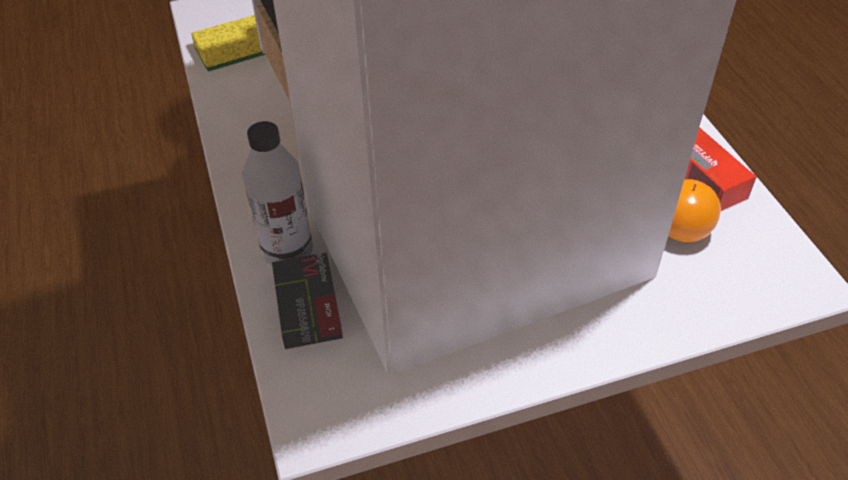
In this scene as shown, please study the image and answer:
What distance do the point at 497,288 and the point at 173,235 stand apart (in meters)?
1.153

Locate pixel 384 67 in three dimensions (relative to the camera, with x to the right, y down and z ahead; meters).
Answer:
(-0.026, -0.113, 0.561)

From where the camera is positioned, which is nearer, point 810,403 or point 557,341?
point 557,341

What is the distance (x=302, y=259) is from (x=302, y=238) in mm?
22

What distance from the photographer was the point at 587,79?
64.8 cm

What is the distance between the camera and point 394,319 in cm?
76.3

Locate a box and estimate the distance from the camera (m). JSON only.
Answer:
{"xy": [306, 301], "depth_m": 0.859}

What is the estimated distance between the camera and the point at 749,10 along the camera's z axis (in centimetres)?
229.1

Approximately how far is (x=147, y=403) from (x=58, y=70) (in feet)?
3.499

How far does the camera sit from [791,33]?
7.276 ft

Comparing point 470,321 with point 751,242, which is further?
point 751,242

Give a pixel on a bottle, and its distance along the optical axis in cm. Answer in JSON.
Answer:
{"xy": [276, 196], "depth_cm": 83.9}

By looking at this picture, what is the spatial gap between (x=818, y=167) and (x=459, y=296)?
1.401m

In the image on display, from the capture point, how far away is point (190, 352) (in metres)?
1.586

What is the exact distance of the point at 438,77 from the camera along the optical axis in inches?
23.07

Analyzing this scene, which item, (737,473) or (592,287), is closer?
(592,287)

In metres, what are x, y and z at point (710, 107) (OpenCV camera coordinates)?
(0.678, -0.314, 2.026)

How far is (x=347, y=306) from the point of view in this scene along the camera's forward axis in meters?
0.883

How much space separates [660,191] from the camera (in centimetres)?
79.3
